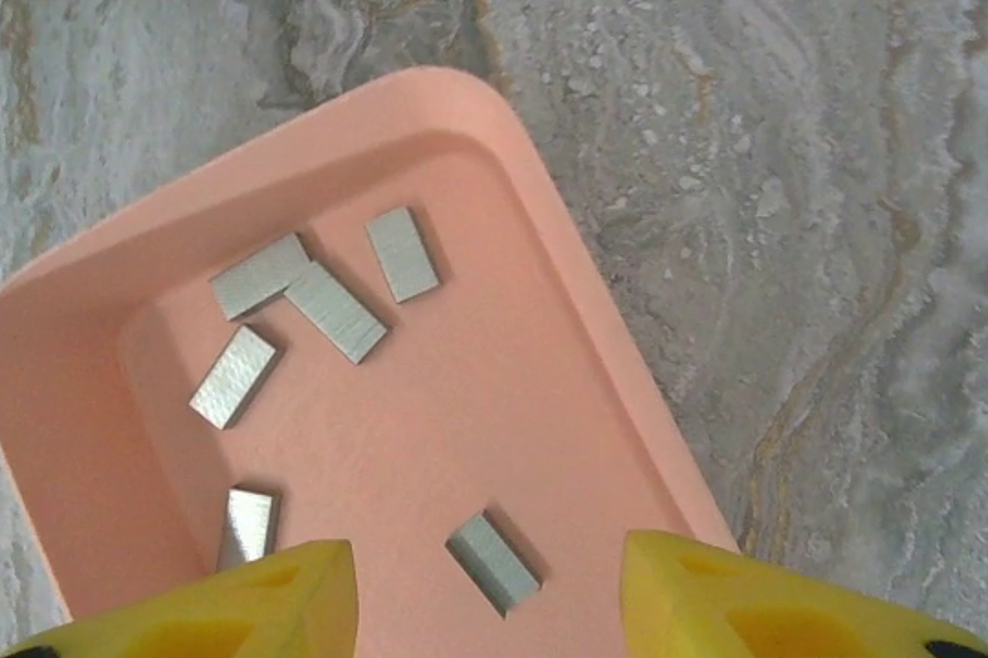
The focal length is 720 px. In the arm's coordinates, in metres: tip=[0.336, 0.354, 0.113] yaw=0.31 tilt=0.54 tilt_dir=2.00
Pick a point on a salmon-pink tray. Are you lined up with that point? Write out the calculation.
Salmon-pink tray: pixel (515, 389)
Where the gripper would land: (510, 468)
Gap right in the image ≈ 0.002 m
Gap up in the image ≈ 0.019 m
Image right, in the arm's axes = (cos(yaw), sin(yaw)) = (cos(0.31), sin(0.31)) = (0.952, 0.305)
Image up, in the arm's axes = (-sin(yaw), cos(yaw)) = (-0.305, 0.952)
Move = gap right · image right + gap up · image up = 0.002 · (0.952, 0.305) + 0.019 · (-0.305, 0.952) = (-0.004, 0.019) m
New position = tip + move = (0.336, 0.354) + (-0.004, 0.019) = (0.332, 0.373) m
Length of the move = √((-0.004)² + 0.019²) = 0.019 m
Lined up (within 0.02 m)? 0.019 < 0.02, so yes
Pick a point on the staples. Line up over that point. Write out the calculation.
Staples: pixel (338, 310)
Where the gripper would land: (510, 468)
Gap right in the image ≈ -0.044 m
Gap up in the image ≈ 0.040 m
Image right, in the arm's axes = (cos(yaw), sin(yaw)) = (cos(0.31), sin(0.31)) = (0.952, 0.305)
Image up, in the arm's axes = (-sin(yaw), cos(yaw)) = (-0.305, 0.952)
Move = gap right · image right + gap up · image up = -0.044 · (0.952, 0.305) + 0.040 · (-0.305, 0.952) = (-0.054, 0.025) m
New position = tip + move = (0.336, 0.354) + (-0.054, 0.025) = (0.282, 0.379) m
Length of the move = √((-0.054)² + 0.025²) = 0.060 m
Already lined up (within 0.02 m)? 0.060 ≥ 0.02, so no
